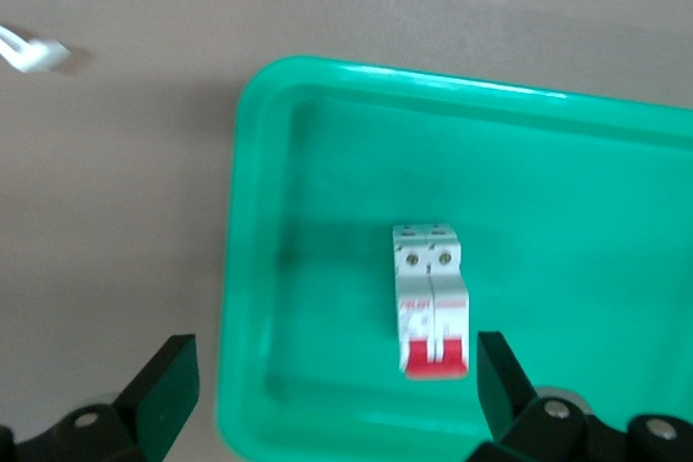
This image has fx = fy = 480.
Input: If the gripper must move away from the breaker, should it shift right or left in this view?
Output: left
Input: Turning the photo upside down by spinning it 180 degrees, on which side would the green tray at (612, 191) appear, left or right?
Output: left
